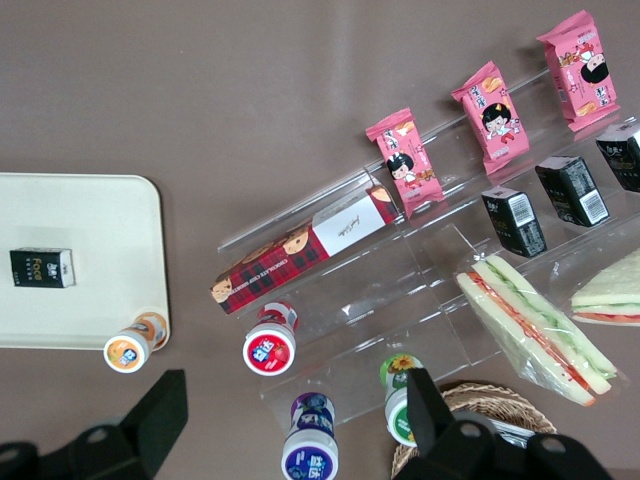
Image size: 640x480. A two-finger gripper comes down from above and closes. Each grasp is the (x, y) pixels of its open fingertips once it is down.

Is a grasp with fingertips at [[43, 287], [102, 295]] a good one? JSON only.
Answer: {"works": false, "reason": "finger_hits_object"}

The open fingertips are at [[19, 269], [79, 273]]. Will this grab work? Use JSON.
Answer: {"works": true}

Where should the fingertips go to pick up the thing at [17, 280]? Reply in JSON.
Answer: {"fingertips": [[45, 240], [51, 289]]}

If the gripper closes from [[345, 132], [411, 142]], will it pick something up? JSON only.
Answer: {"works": false, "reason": "finger_hits_object"}

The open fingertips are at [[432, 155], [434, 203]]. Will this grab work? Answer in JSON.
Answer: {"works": false, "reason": "blocked"}

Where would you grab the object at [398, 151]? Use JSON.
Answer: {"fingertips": [[362, 147], [429, 151]]}

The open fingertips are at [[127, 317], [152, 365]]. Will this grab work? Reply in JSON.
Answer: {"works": true}

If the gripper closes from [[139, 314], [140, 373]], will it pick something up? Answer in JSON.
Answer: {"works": true}

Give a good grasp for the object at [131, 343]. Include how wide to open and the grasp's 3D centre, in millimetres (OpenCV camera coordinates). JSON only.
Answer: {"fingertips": [[114, 325], [156, 361]], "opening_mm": 75, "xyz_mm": [-261, 143, 530]}

